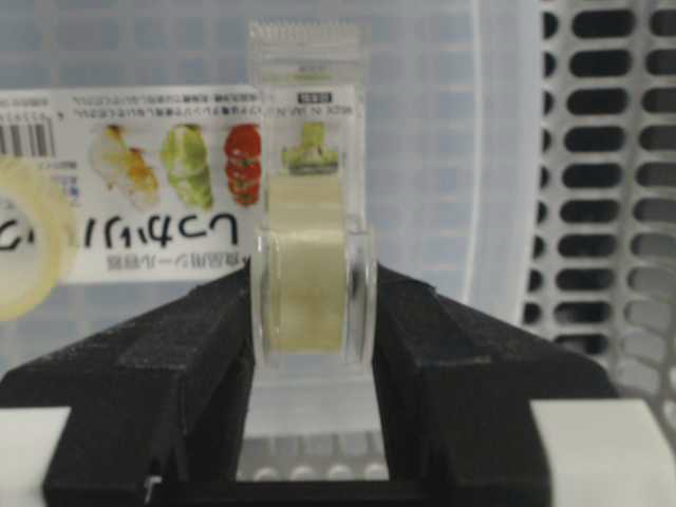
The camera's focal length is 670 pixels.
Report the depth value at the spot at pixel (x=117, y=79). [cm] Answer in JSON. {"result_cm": 24.9}
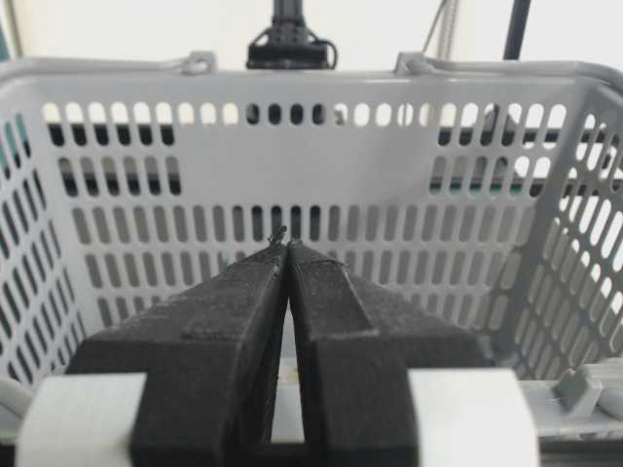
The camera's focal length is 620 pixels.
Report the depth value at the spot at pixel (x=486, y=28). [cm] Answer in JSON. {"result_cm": 108.5}
